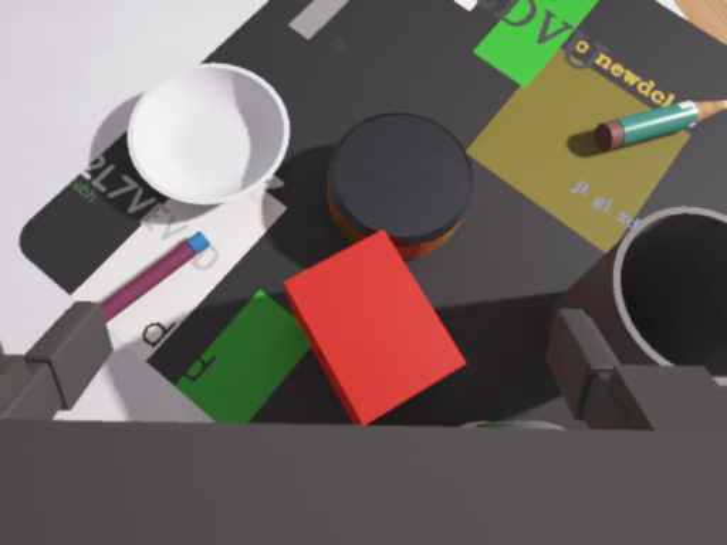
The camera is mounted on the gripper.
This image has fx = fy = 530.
<question>How far off is the marker at x=653, y=124 from whoever took this picture (inches)? Leave out the unit.</question>
<answer>13.4</answer>
<question>Distance of pixel x=614, y=257 from the lens (inches)? Leave out the unit.</question>
<answer>8.9</answer>
<question>depth from camera for pixel x=73, y=68
Use inches. Leave out the unit.</question>
<answer>13.7</answer>
<question>Distance, the cup at x=660, y=293 to pixel x=73, y=68 (inches)? Leave out the unit.</question>
<answer>15.3</answer>
<question>Let me know the depth of pixel x=206, y=107. Use inches. Leave out the unit.</question>
<answer>13.3</answer>
<question>camera to the block at x=371, y=328 distance pls
Use inches. Leave out the unit.</question>
<answer>9.1</answer>
